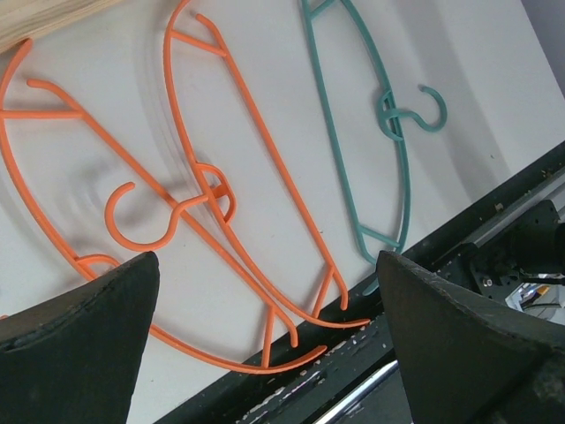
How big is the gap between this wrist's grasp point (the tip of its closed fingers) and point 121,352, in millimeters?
62

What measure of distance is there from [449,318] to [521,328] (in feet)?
0.06

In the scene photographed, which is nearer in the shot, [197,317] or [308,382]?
[197,317]

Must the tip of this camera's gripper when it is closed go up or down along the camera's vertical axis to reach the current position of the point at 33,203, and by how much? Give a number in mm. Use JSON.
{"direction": "up", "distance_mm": 25}

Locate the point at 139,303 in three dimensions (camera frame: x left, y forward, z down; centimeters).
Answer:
(4.8, 12.4, 3.0)

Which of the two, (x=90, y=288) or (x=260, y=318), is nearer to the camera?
(x=90, y=288)

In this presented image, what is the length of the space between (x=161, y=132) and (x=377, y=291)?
28.7 centimetres

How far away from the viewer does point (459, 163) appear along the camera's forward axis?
0.51 m

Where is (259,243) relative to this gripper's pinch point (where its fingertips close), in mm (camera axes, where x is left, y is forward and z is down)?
(17, 228, 13)

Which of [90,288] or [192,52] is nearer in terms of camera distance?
[90,288]

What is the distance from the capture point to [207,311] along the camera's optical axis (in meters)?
0.35

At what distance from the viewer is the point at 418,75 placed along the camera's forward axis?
1.630ft

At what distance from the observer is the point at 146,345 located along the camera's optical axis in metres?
0.32

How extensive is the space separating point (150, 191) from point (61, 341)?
277 mm

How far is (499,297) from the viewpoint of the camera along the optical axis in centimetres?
48.7

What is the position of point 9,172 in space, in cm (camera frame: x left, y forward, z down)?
(21.5, 28.9, -3.1)

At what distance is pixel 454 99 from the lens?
51.8 cm

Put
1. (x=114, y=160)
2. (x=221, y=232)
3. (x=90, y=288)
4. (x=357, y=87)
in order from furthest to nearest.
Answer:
1. (x=357, y=87)
2. (x=221, y=232)
3. (x=114, y=160)
4. (x=90, y=288)

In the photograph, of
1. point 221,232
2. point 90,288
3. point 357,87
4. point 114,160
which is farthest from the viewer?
point 357,87

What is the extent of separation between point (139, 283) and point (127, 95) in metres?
0.27

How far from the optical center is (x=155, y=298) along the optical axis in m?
0.14

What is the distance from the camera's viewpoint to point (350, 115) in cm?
44.4

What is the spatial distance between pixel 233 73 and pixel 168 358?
281 mm

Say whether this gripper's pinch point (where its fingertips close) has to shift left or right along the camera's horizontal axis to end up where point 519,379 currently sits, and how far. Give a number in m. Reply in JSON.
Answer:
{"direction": "right", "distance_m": 0.046}

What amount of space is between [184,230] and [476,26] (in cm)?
51.7

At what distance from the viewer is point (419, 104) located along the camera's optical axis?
49.1 cm

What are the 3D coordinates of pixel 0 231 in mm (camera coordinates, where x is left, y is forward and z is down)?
(223, 290, 16)
